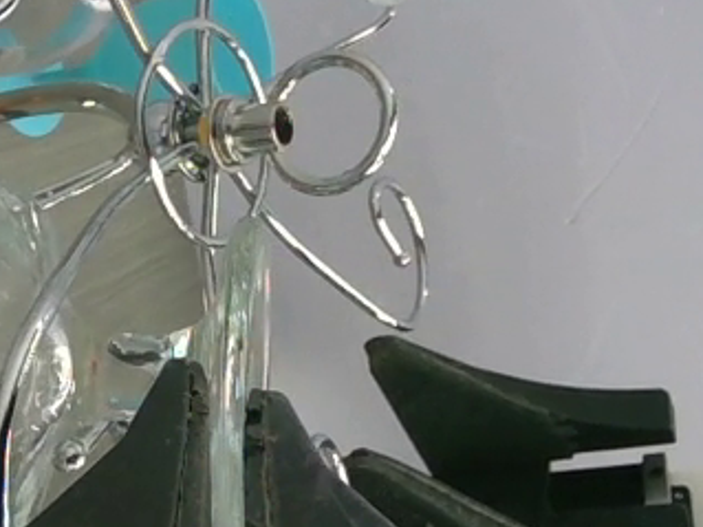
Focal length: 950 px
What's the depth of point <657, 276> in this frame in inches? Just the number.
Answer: 29.7
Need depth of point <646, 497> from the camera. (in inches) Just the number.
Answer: 14.5
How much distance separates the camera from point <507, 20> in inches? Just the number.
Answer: 28.9
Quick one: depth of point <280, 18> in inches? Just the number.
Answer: 31.0
